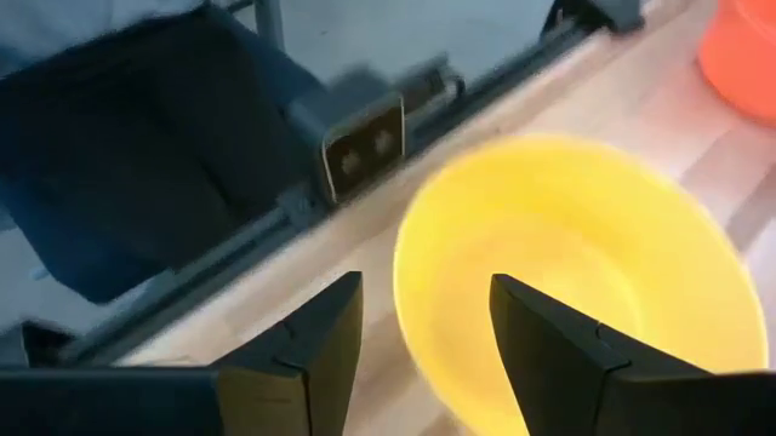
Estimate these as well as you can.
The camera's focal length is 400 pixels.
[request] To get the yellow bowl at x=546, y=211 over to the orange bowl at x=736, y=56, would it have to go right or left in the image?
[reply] Right
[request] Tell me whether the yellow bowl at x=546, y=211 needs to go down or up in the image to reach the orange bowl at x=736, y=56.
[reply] Up
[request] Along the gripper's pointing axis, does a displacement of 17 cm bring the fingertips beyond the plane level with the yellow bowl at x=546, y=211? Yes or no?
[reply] Yes
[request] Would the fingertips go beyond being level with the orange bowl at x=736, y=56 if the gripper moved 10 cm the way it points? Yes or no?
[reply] No
